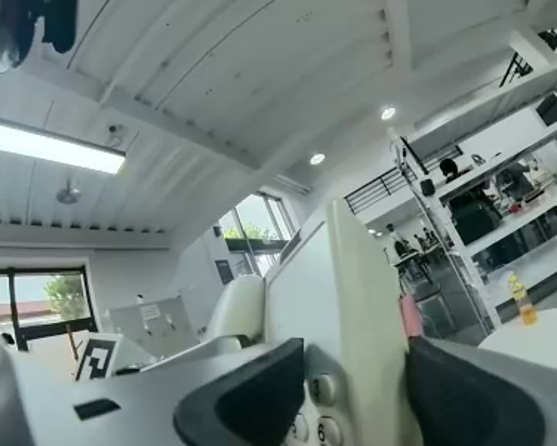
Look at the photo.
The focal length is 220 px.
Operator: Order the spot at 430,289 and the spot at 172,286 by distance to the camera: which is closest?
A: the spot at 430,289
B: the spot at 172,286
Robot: A
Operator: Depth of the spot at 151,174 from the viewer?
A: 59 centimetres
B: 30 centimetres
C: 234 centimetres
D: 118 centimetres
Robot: C
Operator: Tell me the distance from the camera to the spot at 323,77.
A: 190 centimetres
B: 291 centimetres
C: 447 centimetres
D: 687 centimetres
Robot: A
